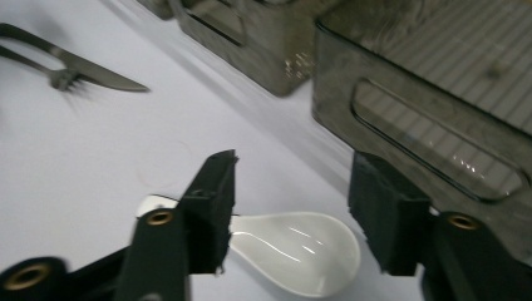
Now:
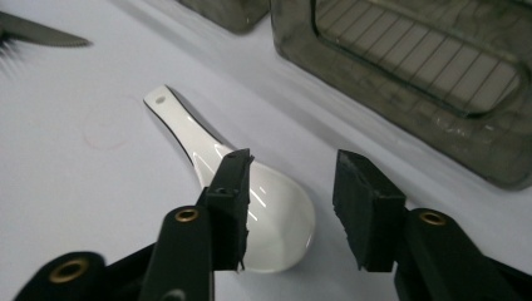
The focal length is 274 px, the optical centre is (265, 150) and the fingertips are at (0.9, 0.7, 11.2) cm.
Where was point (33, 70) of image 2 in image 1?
[97, 109]
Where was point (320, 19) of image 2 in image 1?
[361, 98]
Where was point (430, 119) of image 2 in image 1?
[445, 193]
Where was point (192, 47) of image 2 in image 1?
[238, 103]
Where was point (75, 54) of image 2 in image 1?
[135, 99]
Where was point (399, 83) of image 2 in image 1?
[416, 159]
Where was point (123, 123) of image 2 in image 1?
[174, 166]
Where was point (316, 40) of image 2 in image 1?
[349, 113]
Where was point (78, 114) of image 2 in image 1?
[134, 153]
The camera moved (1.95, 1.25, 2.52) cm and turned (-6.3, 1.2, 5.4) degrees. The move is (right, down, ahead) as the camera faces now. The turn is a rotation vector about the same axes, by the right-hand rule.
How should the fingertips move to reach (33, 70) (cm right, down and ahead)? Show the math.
Same point in image 1: (97, 109)
Lens distortion: small
With the camera's turn undone = (97, 109) rotated by (6.3, -1.2, -5.4) degrees = (81, 94)
Shift in x = 81 - 33 = 48 px
Pixels from centre = 81 - 265 = -184 px
Depth = (focal length * move right - pixels from centre * move ahead) / shift = (274 * 1.95 - (-184) * 2.52) / 48 = (534.3 - (-463.68)) / 48 = 997.98 / 48 = 20.8 cm
Right of the camera: about -17.9 cm
Down from the camera: about -6.1 cm
From the fingertips = (right, down, depth) - fingertips = (-17.9, -6.1, 20.8) - (0.9, 0.7, 11.2) = (-18.8, -6.8, 9.6) cm
Would the fingertips close on that exact spot? no
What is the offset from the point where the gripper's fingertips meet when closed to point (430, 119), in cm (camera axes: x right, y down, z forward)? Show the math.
Same point in image 1: (445, 193)
Lens distortion: small
With the camera's turn undone = (445, 193) rotated by (6.3, -1.2, -5.4) degrees = (437, 146)
Shift in y = 146 - 119 = 27 px
Pixels from centre = 146 - 150 = -4 px
Depth = (focal length * move down - pixels from centre * move ahead) / shift = (274 * 1.25 - (-4) * 2.52) / 27 = (342.5 - (-10.08)) / 27 = 352.58 / 27 = 13.1 cm
Right of the camera = (x - centre x) * depth / focal length = (430 - 265) * 13.1 / 274 = 7.9 cm
Down from the camera = (y - centre y) * depth / focal length = (119 - 150) * 13.1 / 274 = -1.5 cm
From the fingertips = (right, down, depth) - fingertips = (7.9, -1.5, 13.1) - (0.9, 0.7, 11.2) = (7.0, -2.2, 1.9) cm
Would the fingertips close on that exact spot? no
